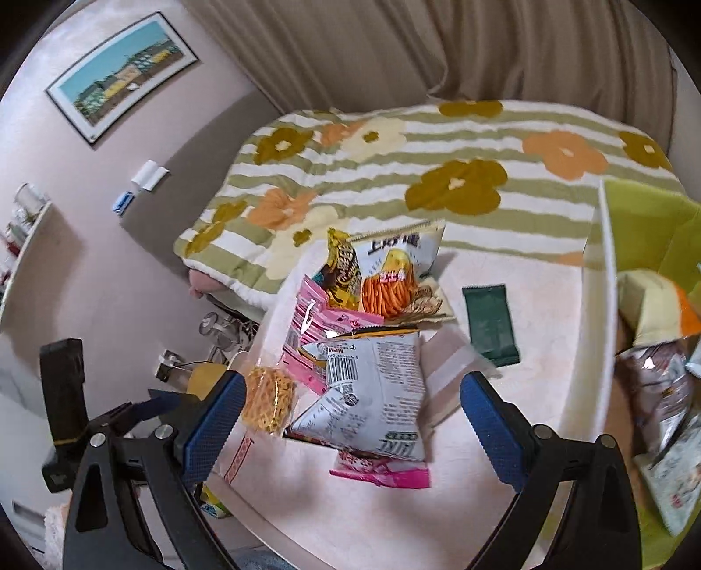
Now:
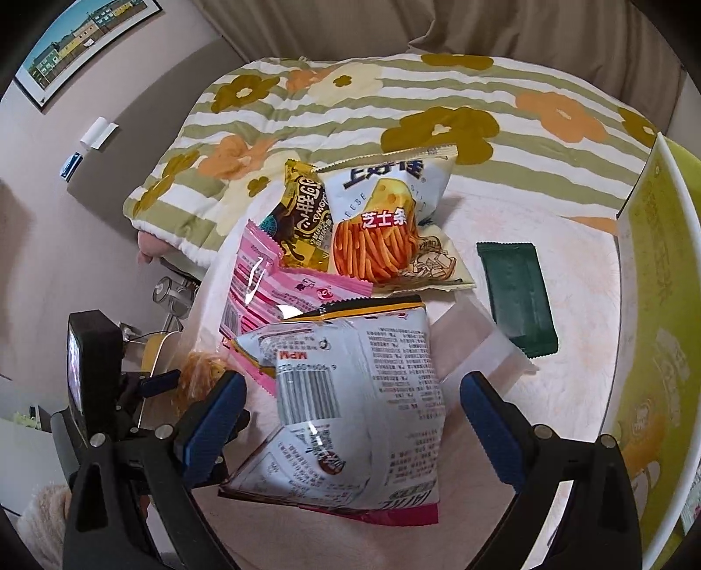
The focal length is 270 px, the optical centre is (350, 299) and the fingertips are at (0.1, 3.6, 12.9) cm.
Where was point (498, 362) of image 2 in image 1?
[463, 366]
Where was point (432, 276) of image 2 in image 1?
[424, 312]
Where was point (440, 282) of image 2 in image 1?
[430, 316]
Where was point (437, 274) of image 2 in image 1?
[428, 311]
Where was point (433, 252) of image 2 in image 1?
[426, 296]
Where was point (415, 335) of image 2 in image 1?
[407, 347]
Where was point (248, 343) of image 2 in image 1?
[310, 347]
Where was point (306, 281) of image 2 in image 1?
[344, 316]
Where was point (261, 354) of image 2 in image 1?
[318, 352]
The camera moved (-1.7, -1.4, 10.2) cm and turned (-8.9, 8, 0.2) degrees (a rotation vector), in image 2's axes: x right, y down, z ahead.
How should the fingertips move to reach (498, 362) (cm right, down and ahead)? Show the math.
Same point in image 1: (463, 366)
Lens distortion: significant, but it mostly cancels in the depth
Without the rotation = (463, 366) rotated by (8.9, -8, -0.2) degrees = (419, 320)
Parallax in x = 419 - 498 = -79 px
Pixels from centre = 419 - 350 = 69 px
Depth = (focal length × move right - pixels from centre × move ahead) / parallax = (270 × (-1.7) - 69 × 10.2) / (-79) = (-459 - 703.8) / (-79) = -1162.8 / (-79) = 14.7 cm
Right of the camera ≈ 9.2 cm
Down from the camera ≈ 3.9 cm
From the fingertips = (right, down, depth) - fingertips = (9.2, 3.9, 14.7) - (0.1, 3.6, 12.9) = (9.1, 0.3, 1.8) cm
Between the fingers? no
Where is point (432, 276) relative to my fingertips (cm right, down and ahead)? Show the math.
Same point in image 1: (424, 312)
Lens distortion: small
Without the rotation = (424, 312) rotated by (8.9, -8, -0.2) degrees = (385, 270)
Parallax in x = 385 - 432 = -47 px
Pixels from centre = 385 - 350 = 35 px
Depth = (focal length × move right - pixels from centre × move ahead) / parallax = (270 × (-1.7) - 35 × 10.2) / (-47) = (-459 - 357) / (-47) = -816 / (-47) = 17.4 cm
Right of the camera ≈ 5.5 cm
Down from the camera ≈ -1.6 cm
From the fingertips = (right, down, depth) - fingertips = (5.5, -1.6, 17.4) - (0.1, 3.6, 12.9) = (5.4, -5.2, 4.5) cm
Between the fingers? no
